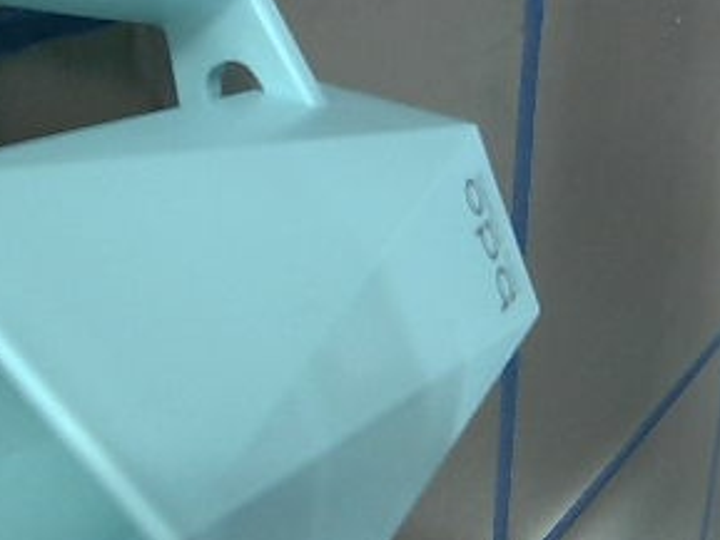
Relative to the camera, the spot at pixel (576,63) sits at a depth of 345 mm.
Taking depth into account, the spot at pixel (275,215) and the spot at pixel (230,182) are 7 mm apart.
Compared with the spot at pixel (13,46), the spot at pixel (554,118) is farther from the lens by 176 mm.
The spot at pixel (118,481) appears at a camera distance of 98 mm.
In the comparison between the spot at pixel (561,41) and the spot at pixel (275,215), the closer to the camera is the spot at pixel (275,215).
In this image, the depth of the spot at pixel (230,182) is roughly 135 mm.
The distance from the spot at pixel (576,63) to the spot at pixel (13,46) is 215 mm.
